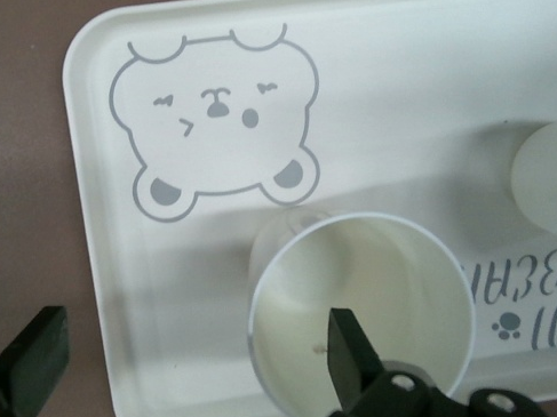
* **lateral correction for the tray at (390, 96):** Right.
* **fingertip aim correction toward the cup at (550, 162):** 160 mm to the right and 60 mm up.
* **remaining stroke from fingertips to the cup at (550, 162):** 44 mm.
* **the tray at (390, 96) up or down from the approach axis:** Up.
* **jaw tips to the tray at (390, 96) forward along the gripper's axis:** 68 mm.
